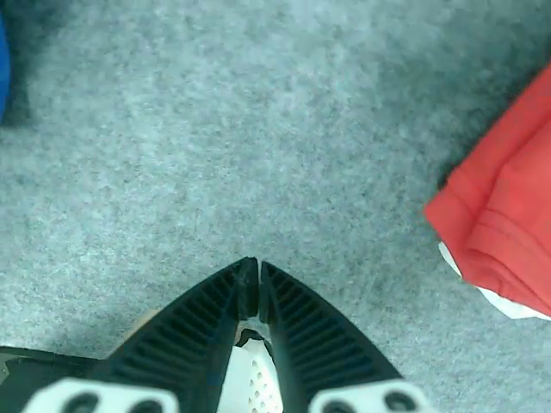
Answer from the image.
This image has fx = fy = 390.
### Of the red shirt @ <504, 216> and the surface at <219, 314>, which lies nearer to the camera?
The surface at <219, 314>.

### Find the depth of the surface at <72, 304>. Use centimetres.
25.2 centimetres.

### What's the camera's distance to the surface at <173, 130> in centimetres?
20.2 centimetres.

### Report the depth value at the surface at <29, 160>. Use centimetres.
21.1 centimetres.

